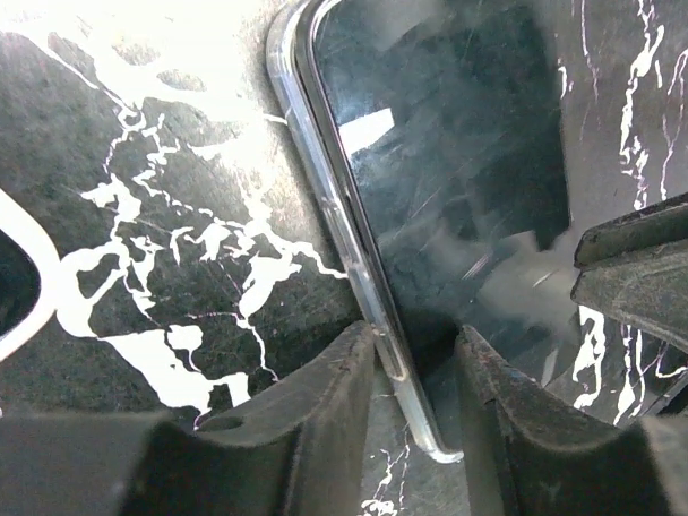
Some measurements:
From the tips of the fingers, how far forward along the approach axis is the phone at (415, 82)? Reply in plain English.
Close to 4.3 centimeters.

